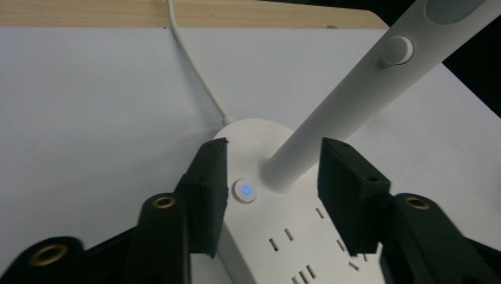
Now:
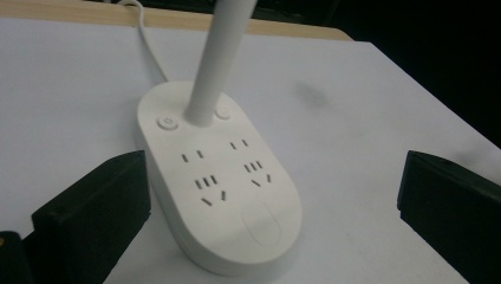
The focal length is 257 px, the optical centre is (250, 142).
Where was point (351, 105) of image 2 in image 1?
[404, 118]
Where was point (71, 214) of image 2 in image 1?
on the gripper
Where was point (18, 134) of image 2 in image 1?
[53, 215]
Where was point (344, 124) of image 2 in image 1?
[402, 145]
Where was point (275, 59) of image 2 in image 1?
[323, 62]
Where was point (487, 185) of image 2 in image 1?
on the gripper
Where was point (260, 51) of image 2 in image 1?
[306, 52]
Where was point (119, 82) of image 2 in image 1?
[163, 115]
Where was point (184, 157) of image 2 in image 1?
[273, 244]
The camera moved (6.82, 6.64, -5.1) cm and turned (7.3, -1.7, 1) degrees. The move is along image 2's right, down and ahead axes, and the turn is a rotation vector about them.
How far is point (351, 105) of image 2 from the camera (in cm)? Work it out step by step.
In image 1: (404, 118)
Lens distortion: small
Corrected for the turn = (404, 118) rotated by (-7.3, 1.7, -1) degrees = (414, 148)
Shift in x = 414 - 351 = 63 px
Pixels from centre = 414 - 250 = 164 px
Depth = (focal length * move right - pixels from centre * move ahead) / shift = (257 * 6.82 - 164 * (-5.1)) / 63 = (1752.74 - (-836.4)) / 63 = 2589.14 / 63 = 41.1 cm
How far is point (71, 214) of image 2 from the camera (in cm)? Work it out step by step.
In image 1: it moves with the camera, so can't triangulate
Estimated depth: about 5.5 cm
